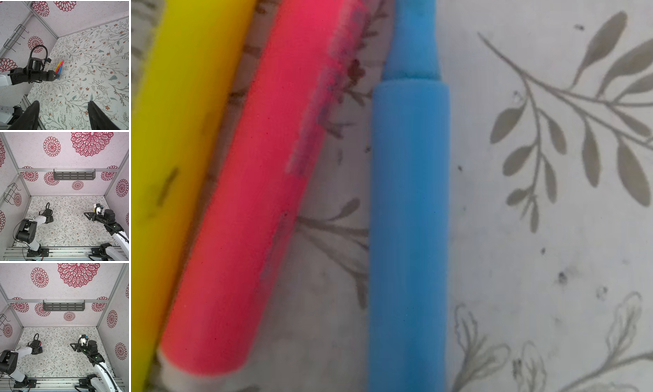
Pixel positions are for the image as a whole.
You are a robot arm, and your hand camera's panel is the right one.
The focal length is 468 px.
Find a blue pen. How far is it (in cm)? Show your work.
Location: (408, 206)
Edge pixels: (368, 264), (448, 266)
Size in pixels = √((448 - 368)² + (266 - 264)²) = 80 px
Real size ≈ 1.5 cm
Distance = focal length · real size / size in pixels = 468 · 1.5 / 80 = 8.8 cm
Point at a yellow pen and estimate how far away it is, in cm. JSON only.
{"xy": [175, 135], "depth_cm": 7.9}
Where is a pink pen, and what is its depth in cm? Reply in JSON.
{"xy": [302, 105], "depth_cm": 8.2}
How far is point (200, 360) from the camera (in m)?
0.08
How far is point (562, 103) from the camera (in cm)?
10.1
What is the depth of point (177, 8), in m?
0.08
